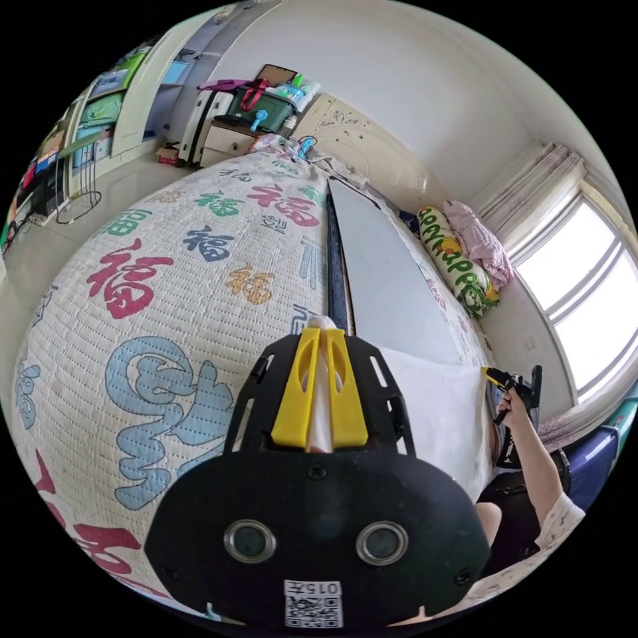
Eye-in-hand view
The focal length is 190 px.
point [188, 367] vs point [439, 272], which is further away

Point [439, 272]

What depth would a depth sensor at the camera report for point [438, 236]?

About 182 cm

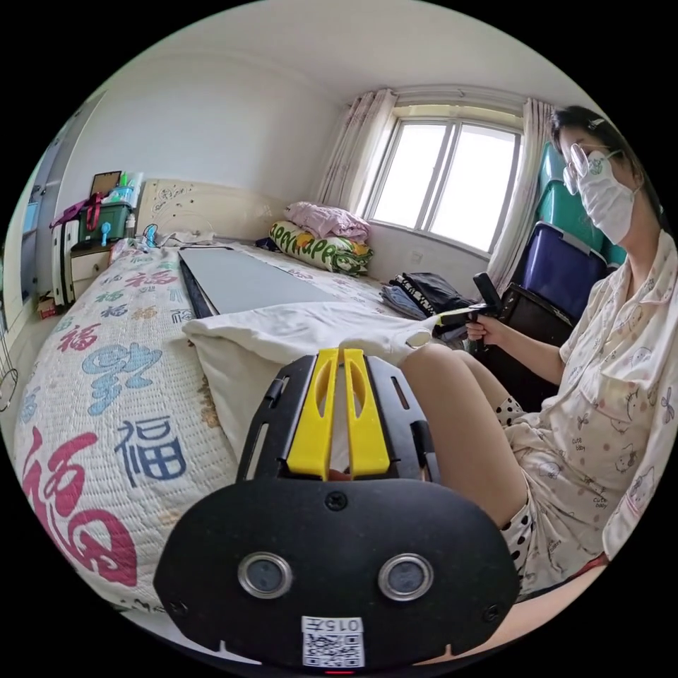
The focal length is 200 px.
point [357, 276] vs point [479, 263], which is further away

Point [357, 276]

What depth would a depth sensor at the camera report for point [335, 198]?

About 273 cm

